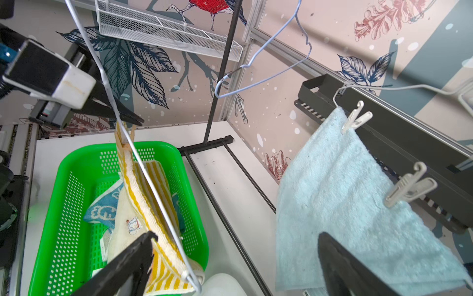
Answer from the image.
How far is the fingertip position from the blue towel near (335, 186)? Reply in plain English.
The gap between the jaw tips and the blue towel near (335, 186) is about 11.7 inches.
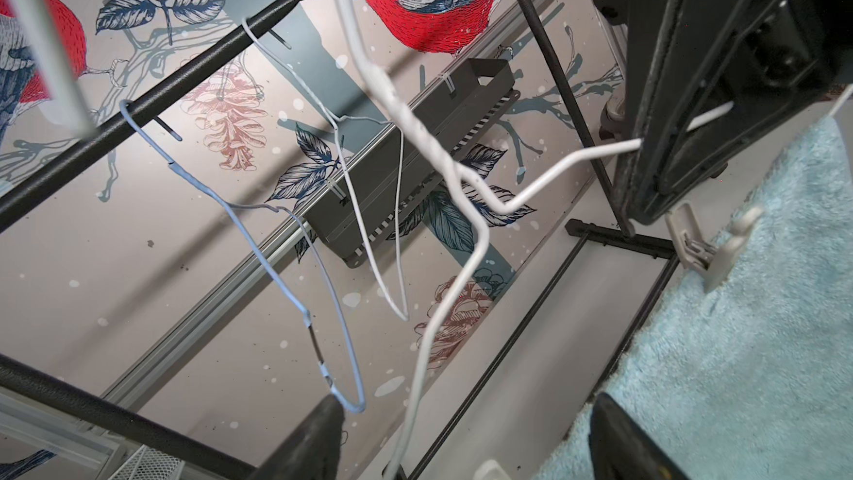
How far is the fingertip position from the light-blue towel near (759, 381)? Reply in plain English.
The gap between the jaw tips and the light-blue towel near (759, 381) is about 9.0 inches.
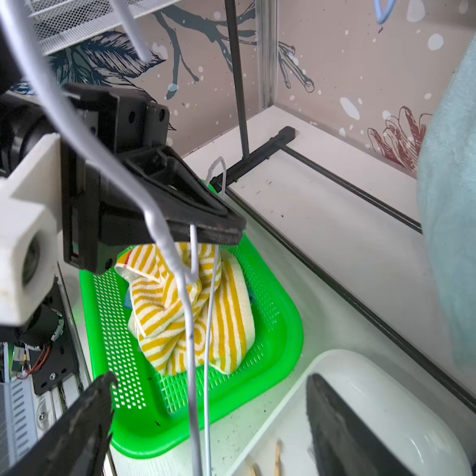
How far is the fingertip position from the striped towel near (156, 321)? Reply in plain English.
The gap between the jaw tips and the striped towel near (156, 321) is about 11.6 inches.
